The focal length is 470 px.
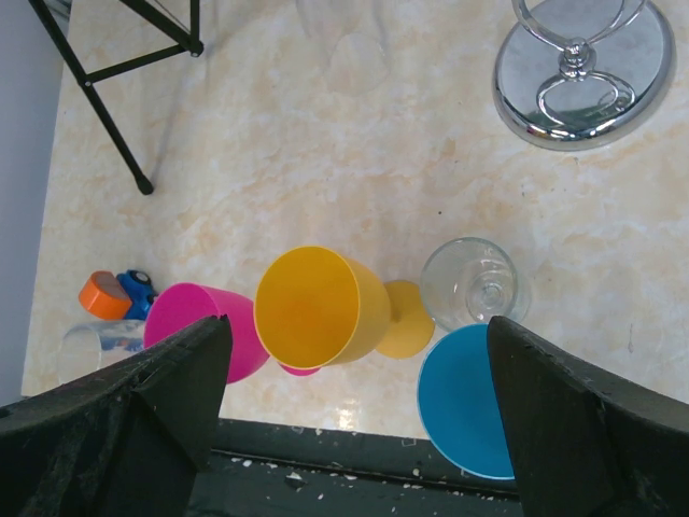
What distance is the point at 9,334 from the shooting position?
77.6 cm

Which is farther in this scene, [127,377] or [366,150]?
[366,150]

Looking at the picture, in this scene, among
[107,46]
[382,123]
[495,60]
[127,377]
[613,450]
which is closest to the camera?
[613,450]

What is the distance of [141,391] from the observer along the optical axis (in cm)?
9.1

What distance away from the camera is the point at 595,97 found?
15.03 inches

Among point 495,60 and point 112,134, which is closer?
point 495,60

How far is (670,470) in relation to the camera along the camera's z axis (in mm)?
58

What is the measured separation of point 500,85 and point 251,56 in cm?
33.8

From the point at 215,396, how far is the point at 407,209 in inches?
14.11

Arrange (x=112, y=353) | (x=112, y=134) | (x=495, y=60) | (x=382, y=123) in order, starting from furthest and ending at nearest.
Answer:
(x=112, y=134) → (x=382, y=123) → (x=495, y=60) → (x=112, y=353)

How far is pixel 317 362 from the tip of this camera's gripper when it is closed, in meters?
0.16

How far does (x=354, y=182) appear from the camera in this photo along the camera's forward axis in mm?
502

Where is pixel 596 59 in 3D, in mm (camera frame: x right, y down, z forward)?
(215, -169, 383)

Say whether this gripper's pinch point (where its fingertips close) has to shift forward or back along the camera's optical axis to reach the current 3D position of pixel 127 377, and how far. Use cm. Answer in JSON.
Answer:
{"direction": "back", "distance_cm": 5.5}

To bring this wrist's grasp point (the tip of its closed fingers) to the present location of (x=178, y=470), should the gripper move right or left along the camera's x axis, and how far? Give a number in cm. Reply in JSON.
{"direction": "left", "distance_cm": 4.2}

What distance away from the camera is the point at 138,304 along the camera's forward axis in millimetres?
586

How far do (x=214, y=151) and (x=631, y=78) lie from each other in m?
0.47

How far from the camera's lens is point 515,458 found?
0.390 ft

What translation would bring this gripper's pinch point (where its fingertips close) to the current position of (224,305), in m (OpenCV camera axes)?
(-0.093, 0.014, 0.205)

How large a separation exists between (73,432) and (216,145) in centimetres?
58.0

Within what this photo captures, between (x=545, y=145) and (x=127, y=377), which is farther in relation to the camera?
(x=545, y=145)

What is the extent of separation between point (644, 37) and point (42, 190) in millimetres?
906

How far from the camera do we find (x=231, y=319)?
352 mm

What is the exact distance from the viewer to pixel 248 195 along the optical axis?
22.51 inches

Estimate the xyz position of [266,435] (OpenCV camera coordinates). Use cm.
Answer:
(-8.5, 19.4, 51.2)

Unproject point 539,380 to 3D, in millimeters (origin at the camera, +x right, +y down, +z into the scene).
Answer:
(44, 28, 103)

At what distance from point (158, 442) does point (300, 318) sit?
0.806 ft
